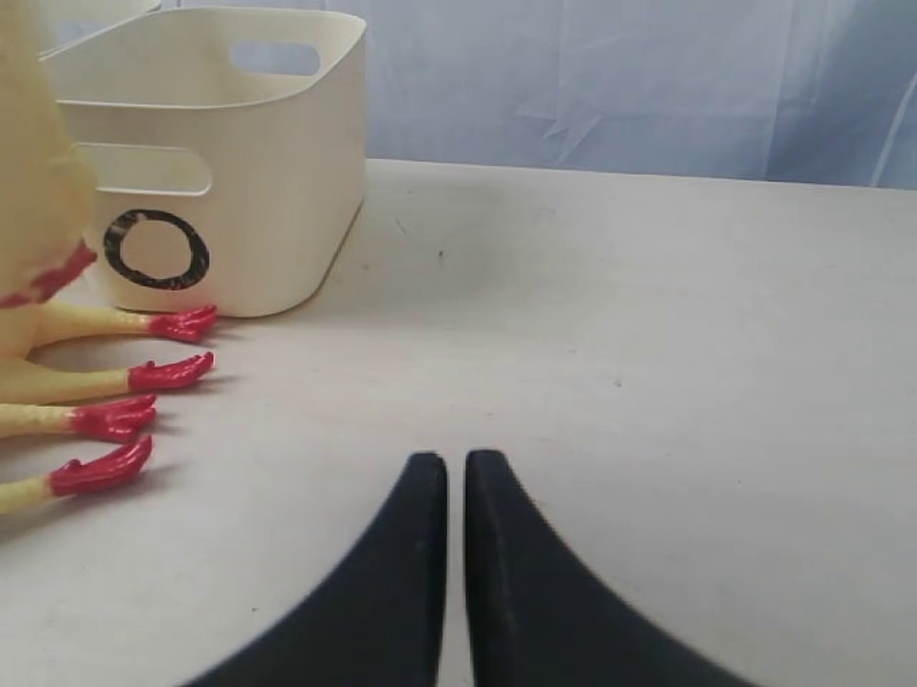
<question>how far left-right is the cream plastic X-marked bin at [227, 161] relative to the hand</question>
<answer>4.6in to the left</answer>
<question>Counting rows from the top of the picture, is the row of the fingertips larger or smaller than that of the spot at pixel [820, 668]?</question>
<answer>smaller</answer>
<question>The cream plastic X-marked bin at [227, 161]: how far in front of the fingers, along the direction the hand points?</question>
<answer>11.0in</answer>
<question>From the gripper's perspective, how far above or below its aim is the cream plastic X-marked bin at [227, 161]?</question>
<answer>0.6in up</answer>
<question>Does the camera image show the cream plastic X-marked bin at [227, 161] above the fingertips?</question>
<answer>yes</answer>
